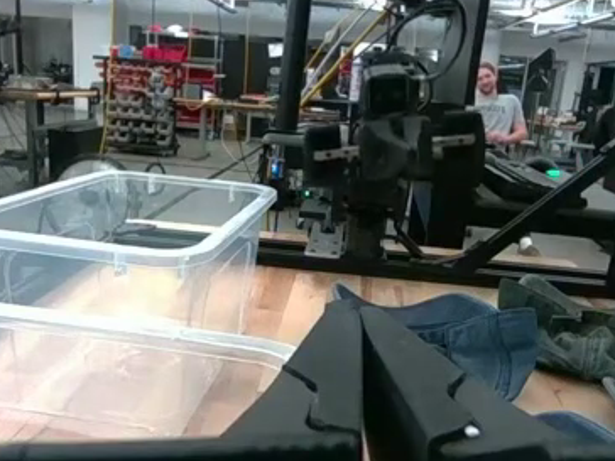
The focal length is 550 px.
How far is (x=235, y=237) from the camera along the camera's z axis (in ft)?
1.397

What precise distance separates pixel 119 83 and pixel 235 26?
116.7cm

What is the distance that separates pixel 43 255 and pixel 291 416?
14.73 inches

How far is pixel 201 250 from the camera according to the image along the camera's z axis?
1.226ft

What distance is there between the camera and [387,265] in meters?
0.759

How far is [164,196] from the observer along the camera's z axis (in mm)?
572

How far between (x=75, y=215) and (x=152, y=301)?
0.182 m

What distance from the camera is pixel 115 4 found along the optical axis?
490.9cm

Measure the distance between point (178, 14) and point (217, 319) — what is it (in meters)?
5.035

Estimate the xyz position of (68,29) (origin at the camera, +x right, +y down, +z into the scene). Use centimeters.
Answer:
(-218.4, -183.6, 500.2)

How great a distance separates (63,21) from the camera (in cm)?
498.6

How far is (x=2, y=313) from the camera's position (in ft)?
0.850

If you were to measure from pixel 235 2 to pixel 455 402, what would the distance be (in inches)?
206.17

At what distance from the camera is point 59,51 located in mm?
5060

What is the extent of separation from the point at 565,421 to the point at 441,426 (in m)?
0.420

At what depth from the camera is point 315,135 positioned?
57.6 cm

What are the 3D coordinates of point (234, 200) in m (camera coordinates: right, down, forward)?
(-0.075, -0.031, 0.559)

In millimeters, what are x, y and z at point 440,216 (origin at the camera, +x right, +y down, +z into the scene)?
(261, -26, 1075)
